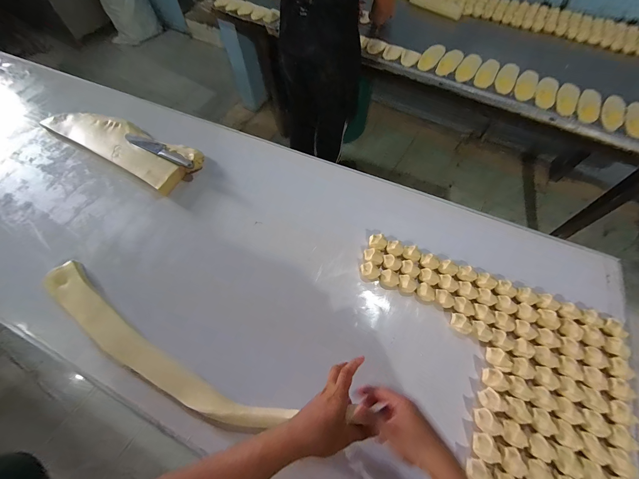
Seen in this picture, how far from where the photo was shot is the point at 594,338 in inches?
24.11

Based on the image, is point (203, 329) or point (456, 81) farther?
point (456, 81)

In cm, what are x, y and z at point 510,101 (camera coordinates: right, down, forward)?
(73.2, -53.0, 108.7)

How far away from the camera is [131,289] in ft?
2.33

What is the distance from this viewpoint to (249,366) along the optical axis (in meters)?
0.85

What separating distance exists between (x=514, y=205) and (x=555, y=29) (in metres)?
0.89

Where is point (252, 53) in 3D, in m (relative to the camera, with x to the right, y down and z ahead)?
(-0.470, -1.302, 1.981)

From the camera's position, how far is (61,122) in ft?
3.31

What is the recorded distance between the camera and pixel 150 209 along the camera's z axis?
0.83 m

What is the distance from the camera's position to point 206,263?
81.3 centimetres

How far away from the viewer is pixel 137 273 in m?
0.73

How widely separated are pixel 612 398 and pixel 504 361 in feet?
0.68

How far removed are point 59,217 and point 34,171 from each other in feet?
0.85

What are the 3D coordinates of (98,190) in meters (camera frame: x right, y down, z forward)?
(-0.674, -0.150, 0.866)

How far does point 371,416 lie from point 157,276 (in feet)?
2.05

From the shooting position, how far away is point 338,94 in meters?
1.40

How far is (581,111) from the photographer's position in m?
1.04

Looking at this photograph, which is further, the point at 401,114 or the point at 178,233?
the point at 401,114

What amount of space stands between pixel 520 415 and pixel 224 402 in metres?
0.57

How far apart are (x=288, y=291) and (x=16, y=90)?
1.54 m

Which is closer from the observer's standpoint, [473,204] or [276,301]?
[276,301]

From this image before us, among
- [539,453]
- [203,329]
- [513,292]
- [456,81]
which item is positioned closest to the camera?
[539,453]

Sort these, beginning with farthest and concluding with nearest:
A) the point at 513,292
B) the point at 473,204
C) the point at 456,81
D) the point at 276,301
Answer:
the point at 473,204 > the point at 456,81 > the point at 276,301 > the point at 513,292
